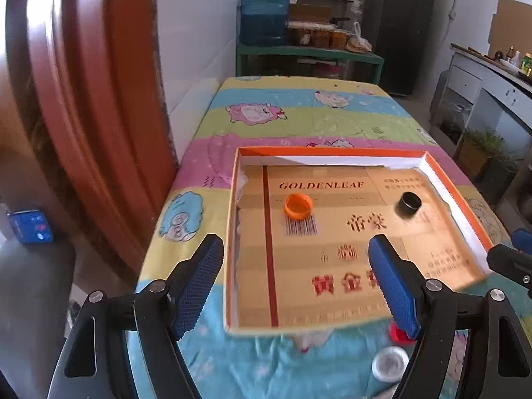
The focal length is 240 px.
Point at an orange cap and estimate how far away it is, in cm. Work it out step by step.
Location: (298, 206)
Edges: (284, 206), (312, 206)
Apparent span = 312 - 284 = 28 px
True span ≈ 3.2 cm
Depth = focal length × true span / apparent span = 240 × 3.2 / 28 = 27.4 cm
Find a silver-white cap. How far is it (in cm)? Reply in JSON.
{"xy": [390, 364], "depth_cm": 13.7}
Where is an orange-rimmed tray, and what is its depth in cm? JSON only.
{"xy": [433, 237], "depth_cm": 25.2}
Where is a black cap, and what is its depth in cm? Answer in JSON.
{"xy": [410, 205], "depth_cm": 27.4}
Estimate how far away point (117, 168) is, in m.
0.210
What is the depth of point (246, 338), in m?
0.157
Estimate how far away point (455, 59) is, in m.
1.219
